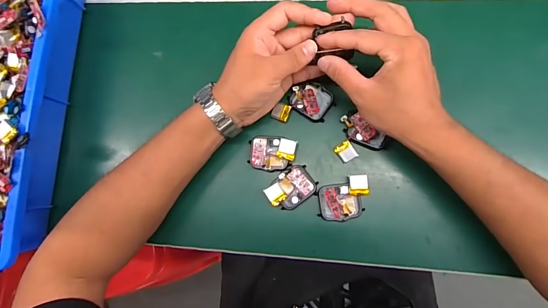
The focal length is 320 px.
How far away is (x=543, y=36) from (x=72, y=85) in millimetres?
544

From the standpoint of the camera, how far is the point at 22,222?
331 millimetres

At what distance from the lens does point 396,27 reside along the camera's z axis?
27.7cm

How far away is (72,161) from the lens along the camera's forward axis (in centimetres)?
40.2

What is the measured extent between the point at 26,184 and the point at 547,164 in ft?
1.77

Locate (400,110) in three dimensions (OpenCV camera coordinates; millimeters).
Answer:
(108, -38, 274)

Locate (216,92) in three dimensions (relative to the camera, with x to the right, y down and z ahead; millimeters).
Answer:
(-56, -60, 310)

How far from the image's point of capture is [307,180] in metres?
0.35

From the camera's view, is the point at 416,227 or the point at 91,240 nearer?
the point at 91,240

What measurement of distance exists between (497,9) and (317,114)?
0.23 meters

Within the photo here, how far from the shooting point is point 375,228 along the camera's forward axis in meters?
0.35

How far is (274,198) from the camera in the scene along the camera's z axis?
0.34 metres

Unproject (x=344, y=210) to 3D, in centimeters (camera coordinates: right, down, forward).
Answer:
(7.5, 6.0, 34.2)

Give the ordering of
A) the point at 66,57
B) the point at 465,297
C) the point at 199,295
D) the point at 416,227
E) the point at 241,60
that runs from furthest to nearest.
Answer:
1. the point at 199,295
2. the point at 465,297
3. the point at 66,57
4. the point at 416,227
5. the point at 241,60

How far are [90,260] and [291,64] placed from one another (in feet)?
0.87

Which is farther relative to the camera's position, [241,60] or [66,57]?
[66,57]

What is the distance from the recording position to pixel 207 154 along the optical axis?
0.34 m

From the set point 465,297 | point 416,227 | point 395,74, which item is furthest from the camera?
point 465,297

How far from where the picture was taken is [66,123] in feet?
1.30

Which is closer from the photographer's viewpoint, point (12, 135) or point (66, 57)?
point (12, 135)

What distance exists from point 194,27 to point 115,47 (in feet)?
0.33

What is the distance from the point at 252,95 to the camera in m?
0.30

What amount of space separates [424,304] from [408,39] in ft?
1.32
